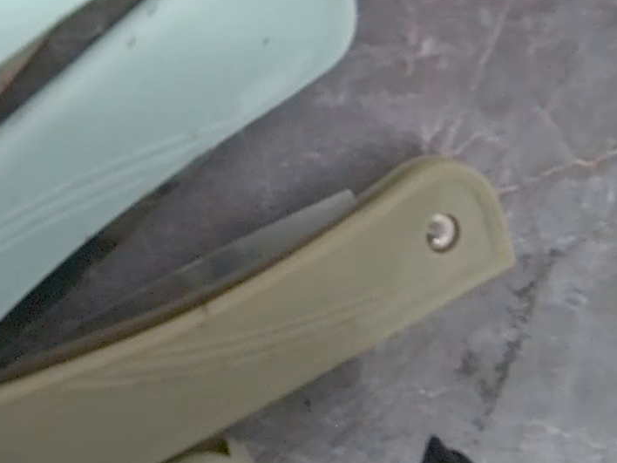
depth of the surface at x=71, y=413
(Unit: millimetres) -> 85 mm
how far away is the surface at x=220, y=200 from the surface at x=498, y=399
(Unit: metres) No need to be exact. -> 0.07 m
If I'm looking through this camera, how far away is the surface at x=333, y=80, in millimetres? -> 95 mm
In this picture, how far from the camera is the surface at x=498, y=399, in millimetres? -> 128 mm
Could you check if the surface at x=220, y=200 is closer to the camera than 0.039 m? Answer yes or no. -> No
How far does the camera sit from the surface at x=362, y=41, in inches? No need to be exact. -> 4 in
